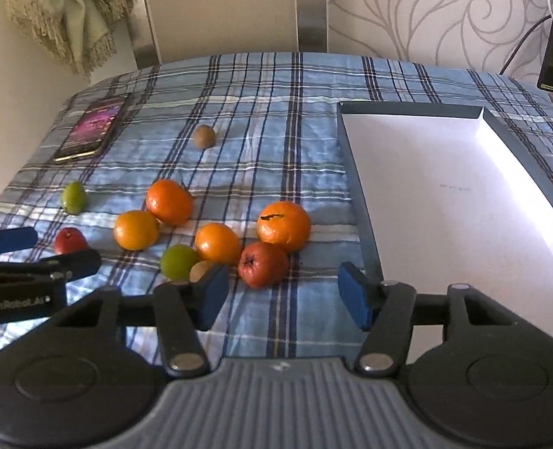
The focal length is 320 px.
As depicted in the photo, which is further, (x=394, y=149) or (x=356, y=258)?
(x=394, y=149)

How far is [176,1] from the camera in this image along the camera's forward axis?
469 mm

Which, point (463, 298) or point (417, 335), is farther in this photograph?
point (417, 335)

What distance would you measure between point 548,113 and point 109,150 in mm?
626

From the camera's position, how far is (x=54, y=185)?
1.017 ft

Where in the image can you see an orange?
[283, 225]

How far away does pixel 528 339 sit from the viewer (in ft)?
0.174

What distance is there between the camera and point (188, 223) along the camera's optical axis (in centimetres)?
26.0

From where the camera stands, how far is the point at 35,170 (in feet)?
1.102

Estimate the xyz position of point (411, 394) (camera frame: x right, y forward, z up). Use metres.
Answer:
(0.023, 0.048, -0.031)

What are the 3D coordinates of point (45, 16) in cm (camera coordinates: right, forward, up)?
(-37.4, 33.3, 31.5)

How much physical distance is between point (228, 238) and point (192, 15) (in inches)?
19.33

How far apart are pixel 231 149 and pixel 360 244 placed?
17.0 centimetres

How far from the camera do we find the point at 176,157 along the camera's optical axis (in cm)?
32.3

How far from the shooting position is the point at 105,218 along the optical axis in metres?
0.269

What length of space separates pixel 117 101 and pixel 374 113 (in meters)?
0.373

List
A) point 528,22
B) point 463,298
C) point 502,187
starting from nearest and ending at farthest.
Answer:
point 463,298 < point 502,187 < point 528,22

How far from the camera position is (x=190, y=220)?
0.262 meters
